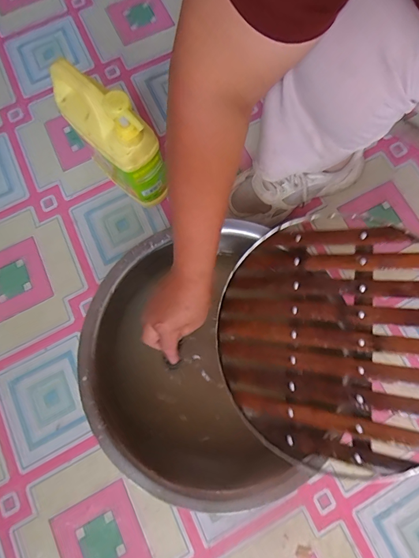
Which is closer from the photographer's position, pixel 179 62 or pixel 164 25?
pixel 179 62

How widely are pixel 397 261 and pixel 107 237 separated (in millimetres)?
442

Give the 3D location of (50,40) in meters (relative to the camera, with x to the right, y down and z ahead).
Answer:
(-0.325, -0.490, 0.684)

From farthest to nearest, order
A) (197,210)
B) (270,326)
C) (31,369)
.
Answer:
(31,369) > (270,326) > (197,210)

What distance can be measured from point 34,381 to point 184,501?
294 millimetres

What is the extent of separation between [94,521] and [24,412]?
0.602 ft

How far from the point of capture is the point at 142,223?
59.6 cm

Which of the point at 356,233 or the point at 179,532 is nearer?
the point at 356,233

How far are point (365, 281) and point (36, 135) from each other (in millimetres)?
632

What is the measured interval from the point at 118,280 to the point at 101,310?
0.044m

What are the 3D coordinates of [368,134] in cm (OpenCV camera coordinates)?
(14.2, -13.0, 30.3)

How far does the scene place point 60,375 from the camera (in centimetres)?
56.2

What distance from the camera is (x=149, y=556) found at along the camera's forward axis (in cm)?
51.7

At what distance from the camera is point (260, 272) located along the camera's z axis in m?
0.471

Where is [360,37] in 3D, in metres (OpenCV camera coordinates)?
(0.092, -0.147, 0.202)

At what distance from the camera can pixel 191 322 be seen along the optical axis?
42.3 centimetres

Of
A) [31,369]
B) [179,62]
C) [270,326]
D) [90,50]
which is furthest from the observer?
[90,50]

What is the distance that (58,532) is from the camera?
1.719ft

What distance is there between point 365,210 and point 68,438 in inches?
23.40

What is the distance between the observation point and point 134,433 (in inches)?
18.02

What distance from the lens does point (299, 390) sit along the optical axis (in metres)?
0.430

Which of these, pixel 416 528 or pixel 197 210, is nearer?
pixel 197 210

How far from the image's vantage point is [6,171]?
2.043ft
